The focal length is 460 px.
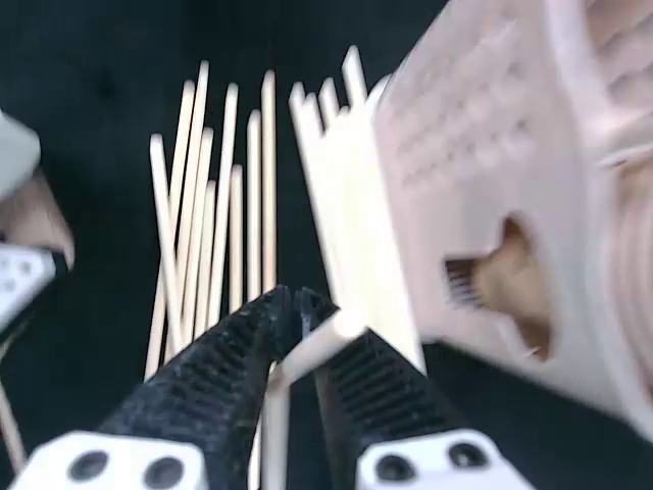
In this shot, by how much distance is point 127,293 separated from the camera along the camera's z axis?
235mm

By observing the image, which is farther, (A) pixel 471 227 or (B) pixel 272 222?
(B) pixel 272 222

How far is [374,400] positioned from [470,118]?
0.350ft

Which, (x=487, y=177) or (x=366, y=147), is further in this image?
(x=366, y=147)

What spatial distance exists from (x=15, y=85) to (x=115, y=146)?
0.181ft

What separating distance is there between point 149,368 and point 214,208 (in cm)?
8.7

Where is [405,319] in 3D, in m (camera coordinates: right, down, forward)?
(0.047, 0.045, 0.257)

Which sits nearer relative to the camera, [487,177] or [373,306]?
[487,177]

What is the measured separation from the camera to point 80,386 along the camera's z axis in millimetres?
230

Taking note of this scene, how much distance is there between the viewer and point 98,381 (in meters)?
0.231

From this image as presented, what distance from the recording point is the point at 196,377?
97 millimetres

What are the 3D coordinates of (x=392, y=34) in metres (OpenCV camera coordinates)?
(0.040, -0.114, 0.261)

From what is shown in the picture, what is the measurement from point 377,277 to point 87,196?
155 millimetres

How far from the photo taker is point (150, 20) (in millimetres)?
239

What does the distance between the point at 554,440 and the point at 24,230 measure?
0.311 meters

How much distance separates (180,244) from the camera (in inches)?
9.42

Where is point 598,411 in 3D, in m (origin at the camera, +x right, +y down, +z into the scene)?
(0.167, 0.105, 0.280)

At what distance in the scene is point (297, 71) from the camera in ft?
0.828

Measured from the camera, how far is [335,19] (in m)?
0.255

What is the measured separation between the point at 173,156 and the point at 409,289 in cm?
14.3

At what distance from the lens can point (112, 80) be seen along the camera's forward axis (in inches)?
9.27
